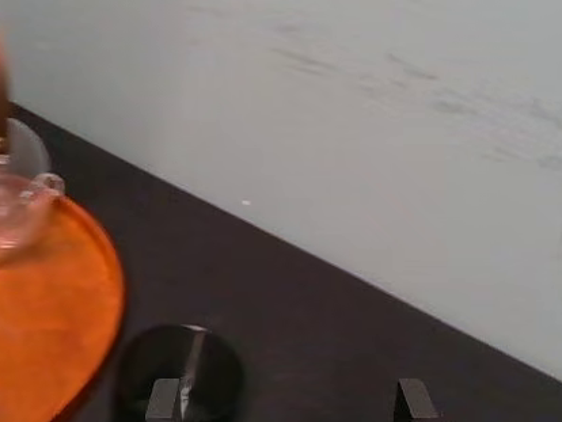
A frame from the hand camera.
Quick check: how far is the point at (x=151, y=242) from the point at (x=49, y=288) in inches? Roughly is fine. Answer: 4
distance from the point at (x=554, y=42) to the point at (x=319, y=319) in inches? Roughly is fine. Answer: 10
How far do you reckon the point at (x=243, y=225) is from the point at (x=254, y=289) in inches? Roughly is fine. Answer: 4
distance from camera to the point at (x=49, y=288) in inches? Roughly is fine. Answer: 15
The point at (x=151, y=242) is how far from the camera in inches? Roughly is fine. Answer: 18
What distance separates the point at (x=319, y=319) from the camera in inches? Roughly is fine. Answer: 16
